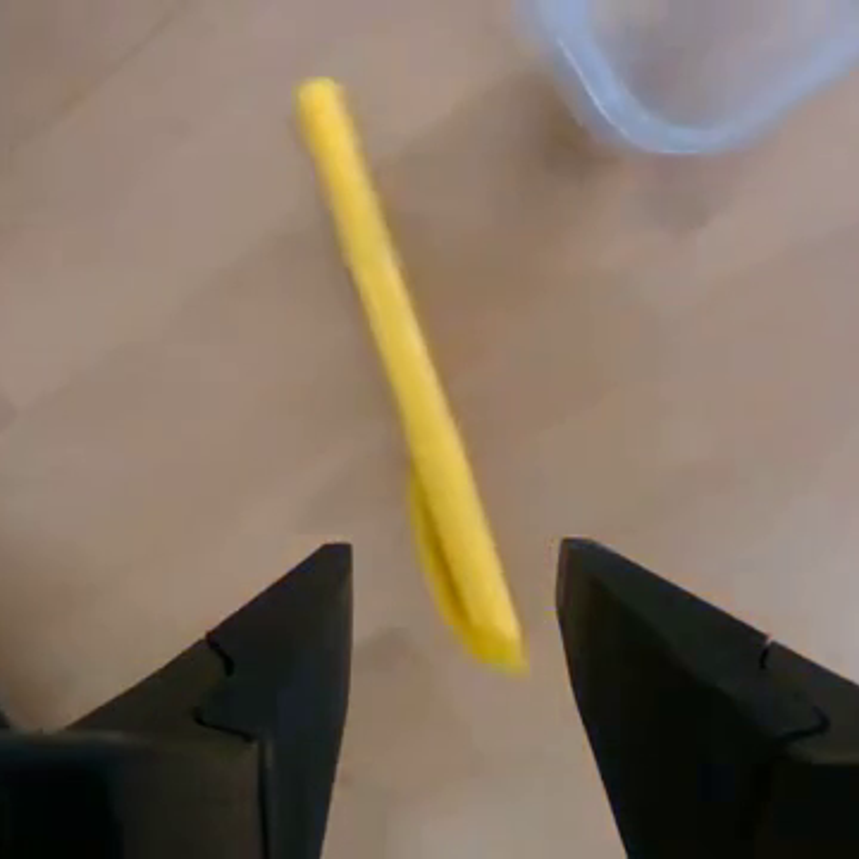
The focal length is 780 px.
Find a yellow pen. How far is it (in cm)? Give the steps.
Location: (409, 380)
Edge pixels: (308, 79), (493, 666)
Span in pixels = sqrt((493 - 308)^2 + (666 - 79)^2) = 615 px
Real span ≈ 13.9 cm
Distance = focal length * real span / span in pixels = 780 * 13.9 / 615 = 17.6 cm
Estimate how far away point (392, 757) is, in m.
0.21
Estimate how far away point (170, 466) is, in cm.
18.6
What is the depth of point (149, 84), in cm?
16.2
